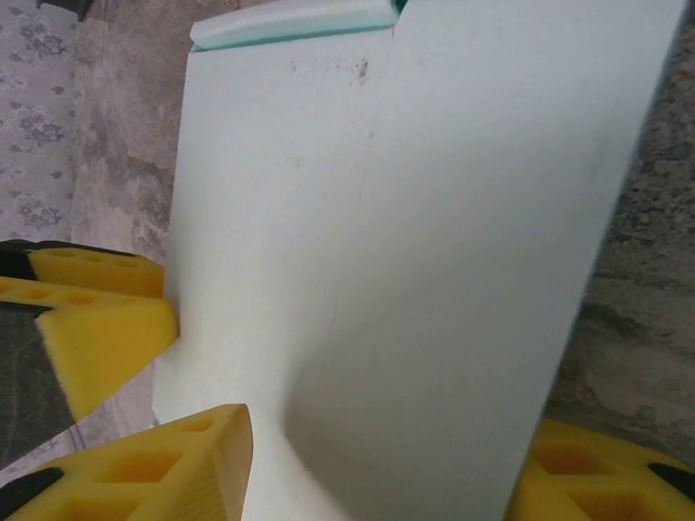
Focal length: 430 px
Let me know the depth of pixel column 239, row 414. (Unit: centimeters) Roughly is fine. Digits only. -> 9
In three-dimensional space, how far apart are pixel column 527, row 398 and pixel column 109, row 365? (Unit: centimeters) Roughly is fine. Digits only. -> 12
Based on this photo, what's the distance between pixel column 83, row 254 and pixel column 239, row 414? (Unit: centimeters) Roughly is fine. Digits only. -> 13
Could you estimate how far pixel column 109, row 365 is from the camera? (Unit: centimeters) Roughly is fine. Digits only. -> 13
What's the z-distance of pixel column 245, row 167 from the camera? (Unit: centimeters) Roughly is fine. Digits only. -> 11
